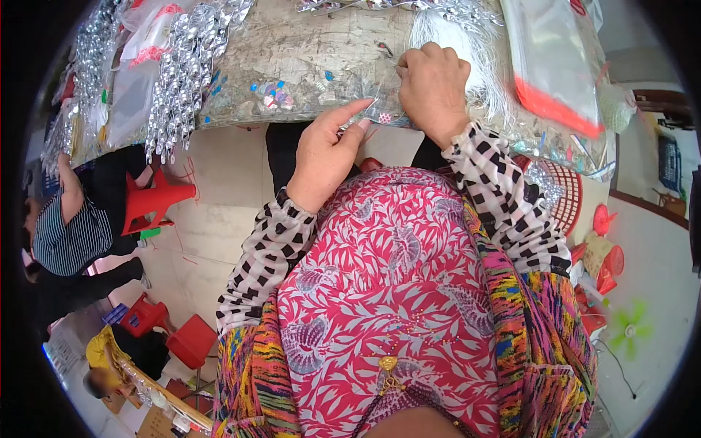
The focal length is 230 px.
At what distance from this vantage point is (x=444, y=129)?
0.715 feet

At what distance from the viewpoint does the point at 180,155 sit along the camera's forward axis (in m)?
1.001

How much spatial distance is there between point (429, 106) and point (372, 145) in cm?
75.0

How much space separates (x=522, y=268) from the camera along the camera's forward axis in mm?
216

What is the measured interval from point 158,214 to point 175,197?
26.7cm

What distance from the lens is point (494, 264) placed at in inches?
6.72

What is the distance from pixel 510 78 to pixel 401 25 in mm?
187

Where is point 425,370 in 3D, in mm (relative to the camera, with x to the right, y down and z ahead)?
(42, 106, 130)

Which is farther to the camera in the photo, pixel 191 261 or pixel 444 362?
pixel 191 261

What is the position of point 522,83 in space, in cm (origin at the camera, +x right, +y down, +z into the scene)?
(23.7, -20.8, 22.9)

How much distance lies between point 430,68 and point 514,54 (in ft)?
0.610

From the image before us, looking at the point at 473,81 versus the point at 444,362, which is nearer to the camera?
the point at 444,362

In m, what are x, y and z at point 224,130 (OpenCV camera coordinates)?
(-0.790, -0.504, 0.992)

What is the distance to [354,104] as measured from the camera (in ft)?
0.755

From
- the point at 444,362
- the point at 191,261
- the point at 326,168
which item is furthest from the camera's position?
the point at 191,261

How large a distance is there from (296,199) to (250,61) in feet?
0.821

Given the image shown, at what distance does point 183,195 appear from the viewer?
3.489 feet

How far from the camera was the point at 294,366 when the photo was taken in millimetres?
145

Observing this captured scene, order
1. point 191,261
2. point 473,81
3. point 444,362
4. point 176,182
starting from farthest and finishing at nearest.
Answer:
point 191,261 → point 176,182 → point 473,81 → point 444,362

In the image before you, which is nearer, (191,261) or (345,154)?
(345,154)

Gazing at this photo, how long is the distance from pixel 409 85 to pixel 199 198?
1.364m

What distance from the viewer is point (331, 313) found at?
0.176 meters

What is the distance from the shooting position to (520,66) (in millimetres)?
221
